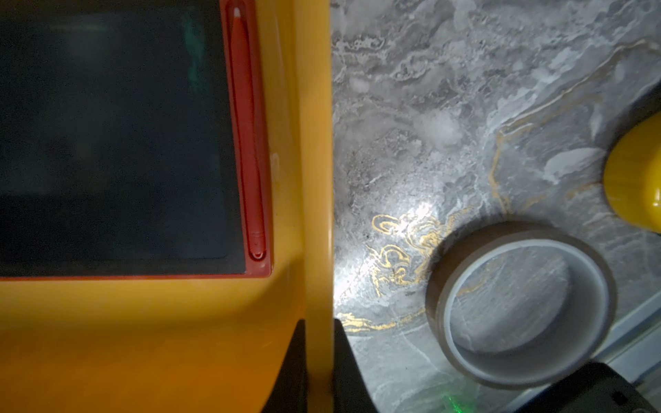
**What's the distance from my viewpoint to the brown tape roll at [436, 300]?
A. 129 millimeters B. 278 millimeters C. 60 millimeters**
A.

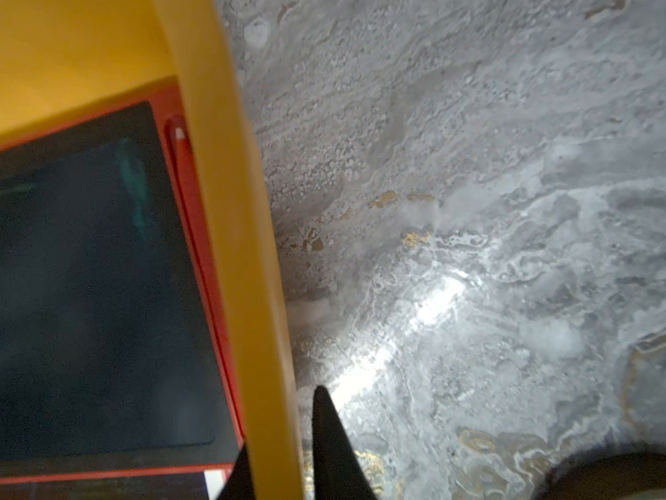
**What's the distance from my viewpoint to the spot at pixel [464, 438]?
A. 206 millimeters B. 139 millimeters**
B.

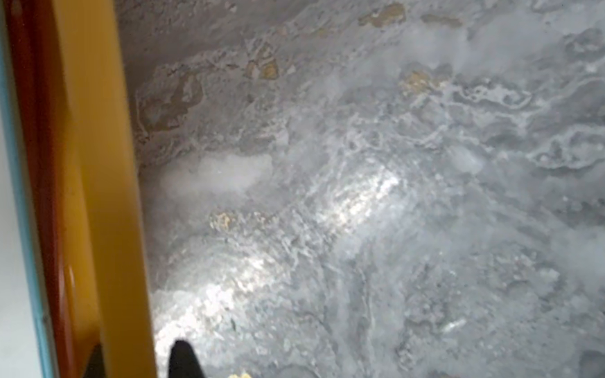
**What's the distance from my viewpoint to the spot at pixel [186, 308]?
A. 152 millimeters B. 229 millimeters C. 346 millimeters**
A.

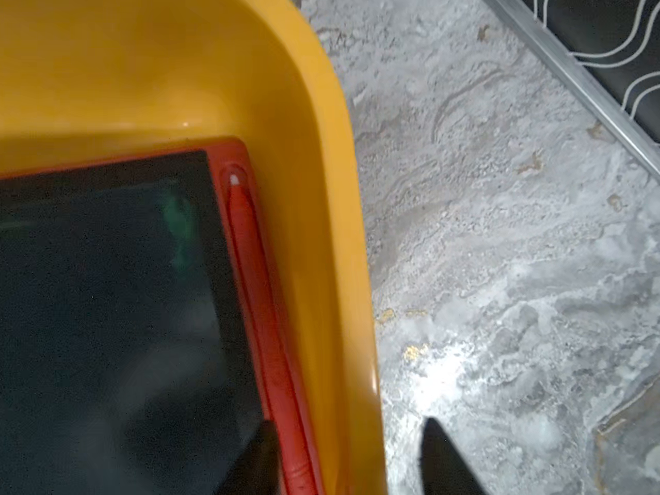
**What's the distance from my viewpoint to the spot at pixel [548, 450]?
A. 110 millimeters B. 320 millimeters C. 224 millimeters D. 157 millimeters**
D.

